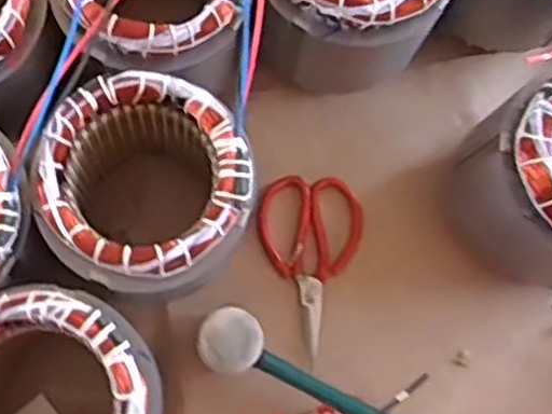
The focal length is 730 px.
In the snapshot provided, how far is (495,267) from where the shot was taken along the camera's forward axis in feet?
2.135

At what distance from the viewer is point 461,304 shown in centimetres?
63.9

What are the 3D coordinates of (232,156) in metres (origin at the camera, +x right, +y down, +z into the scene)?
(-0.031, -0.034, 0.491)

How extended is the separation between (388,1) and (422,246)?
0.215m

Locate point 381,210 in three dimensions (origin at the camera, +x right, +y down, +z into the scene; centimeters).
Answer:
(8.5, 0.1, 64.2)

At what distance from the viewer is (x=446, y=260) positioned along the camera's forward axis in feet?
2.101

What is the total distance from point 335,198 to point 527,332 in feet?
0.613

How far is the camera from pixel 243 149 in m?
0.493

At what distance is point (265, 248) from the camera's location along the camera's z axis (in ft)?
2.086

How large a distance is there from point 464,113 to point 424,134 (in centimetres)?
4.2

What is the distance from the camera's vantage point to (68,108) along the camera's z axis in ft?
1.580

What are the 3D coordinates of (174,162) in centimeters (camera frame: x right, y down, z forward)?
(-8.8, -3.8, 60.9)

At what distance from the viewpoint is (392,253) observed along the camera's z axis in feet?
2.097

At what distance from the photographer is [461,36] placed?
681 millimetres

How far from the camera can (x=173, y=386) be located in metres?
0.589
